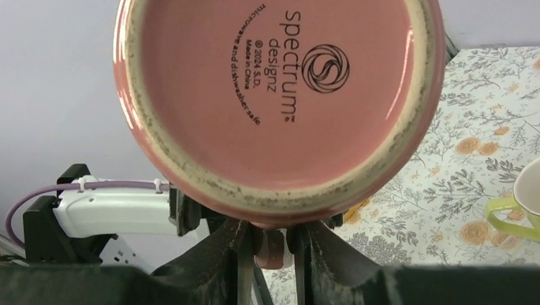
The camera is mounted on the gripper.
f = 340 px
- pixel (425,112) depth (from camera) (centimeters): 8
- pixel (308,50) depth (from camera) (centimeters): 8
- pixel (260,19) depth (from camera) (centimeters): 8
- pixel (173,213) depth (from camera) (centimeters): 37
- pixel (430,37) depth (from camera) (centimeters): 8
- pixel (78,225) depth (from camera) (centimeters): 39
